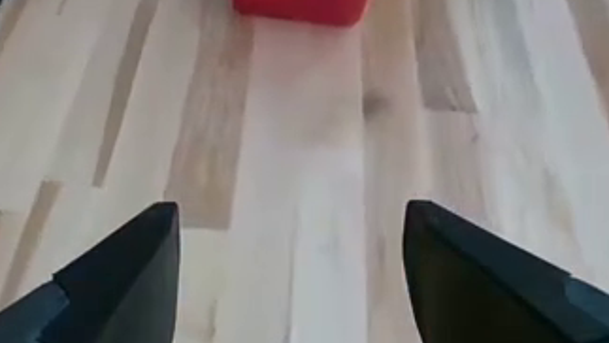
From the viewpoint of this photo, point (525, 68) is 501 mm away.
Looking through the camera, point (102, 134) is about 436 mm away.
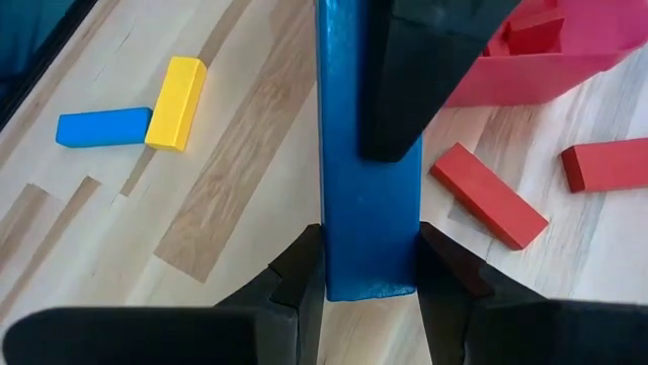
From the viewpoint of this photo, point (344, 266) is 97 mm away.
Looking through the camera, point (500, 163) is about 231 mm away.
